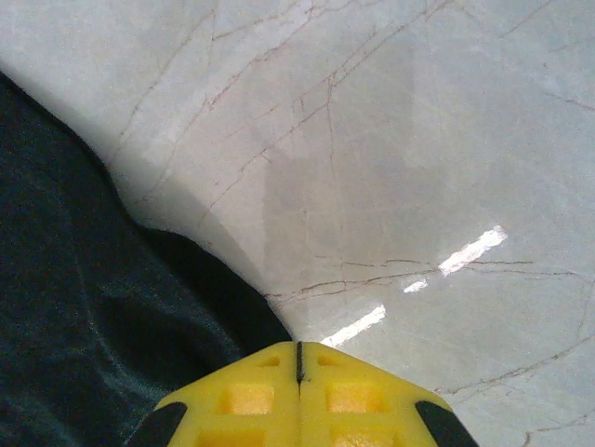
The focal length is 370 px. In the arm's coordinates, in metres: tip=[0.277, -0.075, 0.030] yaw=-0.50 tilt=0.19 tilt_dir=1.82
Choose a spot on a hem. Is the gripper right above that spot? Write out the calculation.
Hem: at (172, 256)
Where the gripper would land: (307, 315)
Offset right in the picture ≈ -0.039 m
Offset up in the picture ≈ 0.021 m
Picture right, in the arm's axes = (cos(yaw), sin(yaw)) = (cos(-0.50), sin(-0.50)) = (0.878, -0.479)
Picture up, in the arm's axes = (-sin(yaw), cos(yaw)) = (0.479, 0.878)
Move = offset right * picture right + offset up * picture up = -0.039 * (0.878, -0.479) + 0.021 * (0.479, 0.878) = (-0.024, 0.037) m
New position = tip + move = (0.277, -0.075) + (-0.024, 0.037) = (0.253, -0.038) m
Distance to move = sqrt((-0.024)^2 + 0.037^2) = 0.044 m
Lined up (within 0.02 m)? 0.044 >= 0.02, so no
